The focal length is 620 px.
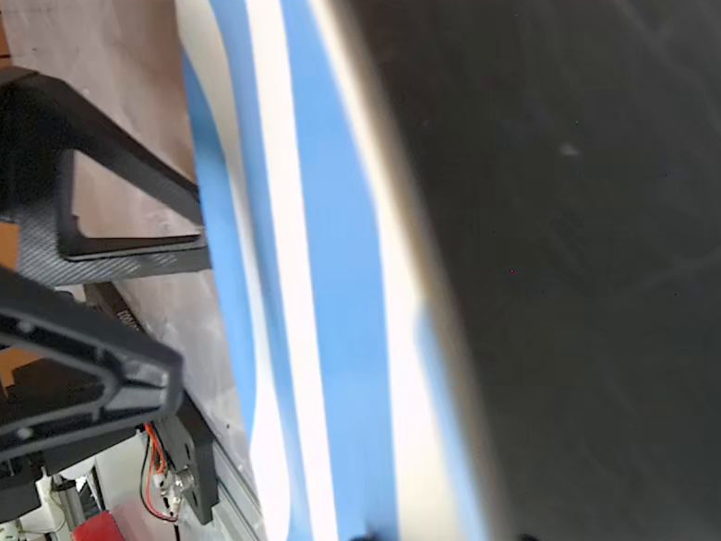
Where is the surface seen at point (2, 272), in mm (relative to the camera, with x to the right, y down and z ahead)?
(-73, 0, 143)

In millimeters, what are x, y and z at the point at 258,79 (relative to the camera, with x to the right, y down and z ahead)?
(-18, -34, 118)

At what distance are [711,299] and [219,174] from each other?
0.445ft

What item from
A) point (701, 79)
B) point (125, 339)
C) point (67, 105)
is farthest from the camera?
point (67, 105)

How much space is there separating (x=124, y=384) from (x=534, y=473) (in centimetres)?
9.4

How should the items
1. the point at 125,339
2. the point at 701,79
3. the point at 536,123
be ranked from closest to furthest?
1. the point at 701,79
2. the point at 536,123
3. the point at 125,339

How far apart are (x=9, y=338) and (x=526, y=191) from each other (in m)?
0.112

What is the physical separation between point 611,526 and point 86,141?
184mm

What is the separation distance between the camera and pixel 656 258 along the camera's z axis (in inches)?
3.57

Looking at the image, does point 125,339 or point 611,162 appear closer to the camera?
point 611,162

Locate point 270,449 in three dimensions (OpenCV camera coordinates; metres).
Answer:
(-0.024, 0.046, 0.184)

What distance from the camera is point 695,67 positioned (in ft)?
0.251

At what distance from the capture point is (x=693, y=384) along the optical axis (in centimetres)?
9.2

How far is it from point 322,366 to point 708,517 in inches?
2.73

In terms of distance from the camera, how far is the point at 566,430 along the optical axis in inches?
4.69

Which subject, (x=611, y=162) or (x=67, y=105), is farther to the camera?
(x=67, y=105)

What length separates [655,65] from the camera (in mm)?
81

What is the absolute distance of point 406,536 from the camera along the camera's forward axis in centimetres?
8.3

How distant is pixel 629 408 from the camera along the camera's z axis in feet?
0.344

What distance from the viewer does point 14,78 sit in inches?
8.10

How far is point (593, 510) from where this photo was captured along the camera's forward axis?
0.120m

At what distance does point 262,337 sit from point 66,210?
0.100 meters
